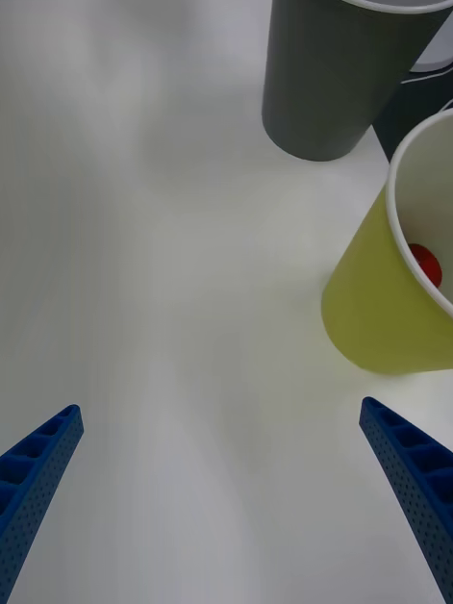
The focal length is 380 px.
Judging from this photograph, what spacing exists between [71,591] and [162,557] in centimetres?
8.7

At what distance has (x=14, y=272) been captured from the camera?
1.500ft

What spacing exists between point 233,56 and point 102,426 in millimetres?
613

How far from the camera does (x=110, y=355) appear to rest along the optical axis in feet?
1.43

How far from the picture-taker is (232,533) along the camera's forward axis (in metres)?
0.39

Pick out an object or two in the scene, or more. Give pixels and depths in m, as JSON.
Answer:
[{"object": "can", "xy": [428, 263], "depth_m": 0.439}]

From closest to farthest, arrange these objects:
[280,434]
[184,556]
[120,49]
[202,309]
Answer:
[184,556] < [280,434] < [202,309] < [120,49]

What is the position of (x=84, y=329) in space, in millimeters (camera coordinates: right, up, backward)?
(-167, -32, -442)

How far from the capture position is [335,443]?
431mm

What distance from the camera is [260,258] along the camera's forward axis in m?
0.50

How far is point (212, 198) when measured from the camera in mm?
529

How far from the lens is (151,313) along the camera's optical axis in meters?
0.46

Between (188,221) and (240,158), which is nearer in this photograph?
(188,221)

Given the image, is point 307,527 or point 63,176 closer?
point 307,527

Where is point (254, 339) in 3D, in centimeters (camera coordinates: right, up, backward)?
(3.4, -4.6, -46.4)

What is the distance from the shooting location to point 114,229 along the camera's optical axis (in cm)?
49.3

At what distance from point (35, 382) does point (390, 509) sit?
419mm

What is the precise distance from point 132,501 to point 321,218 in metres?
0.42
